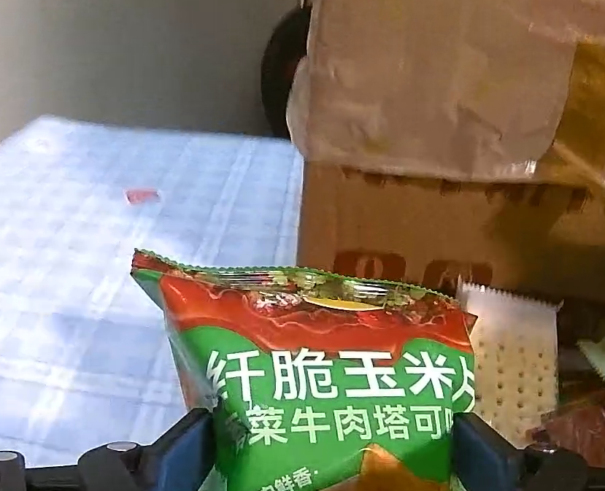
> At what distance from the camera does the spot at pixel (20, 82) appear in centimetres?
100.9 cm.
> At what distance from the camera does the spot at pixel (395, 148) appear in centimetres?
23.2 cm.
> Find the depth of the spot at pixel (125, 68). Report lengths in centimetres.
121.5 cm.
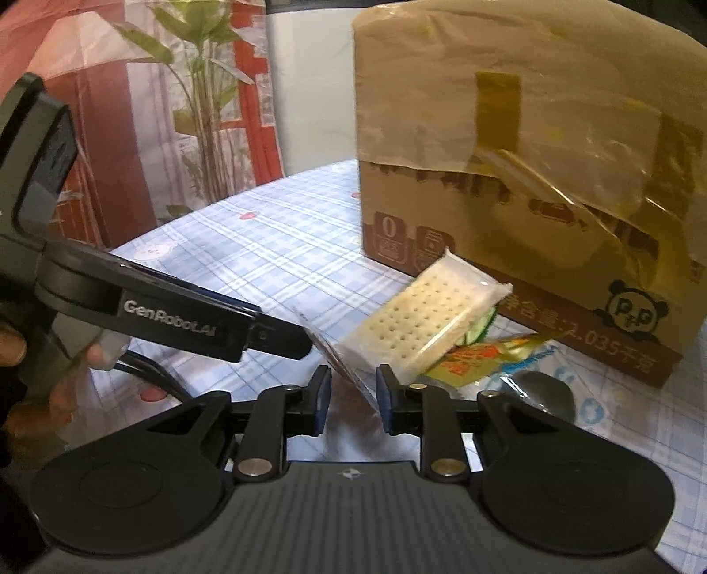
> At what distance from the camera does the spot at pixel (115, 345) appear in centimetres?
12.0 cm.
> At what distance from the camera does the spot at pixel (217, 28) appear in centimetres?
51.9 cm.
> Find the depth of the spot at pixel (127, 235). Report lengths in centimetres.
54.3 cm.
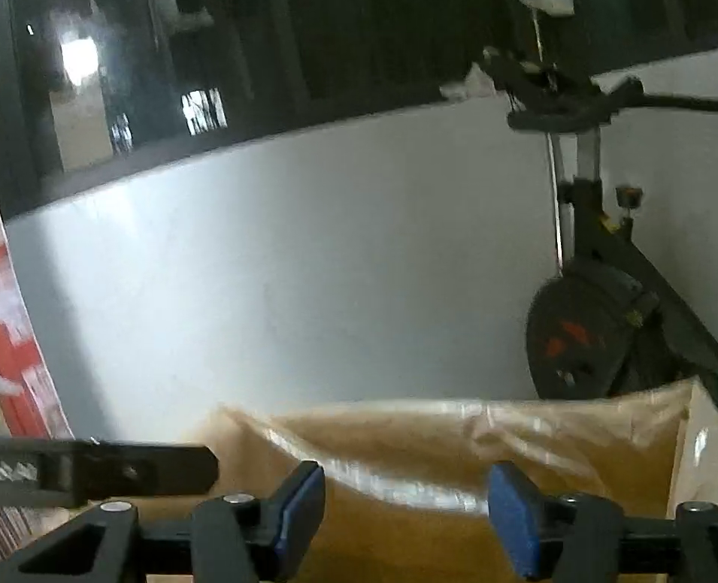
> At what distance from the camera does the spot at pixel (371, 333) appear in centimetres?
133.8 cm.
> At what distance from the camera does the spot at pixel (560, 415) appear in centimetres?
25.7 cm.
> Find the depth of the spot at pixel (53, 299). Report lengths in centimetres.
106.5 cm.
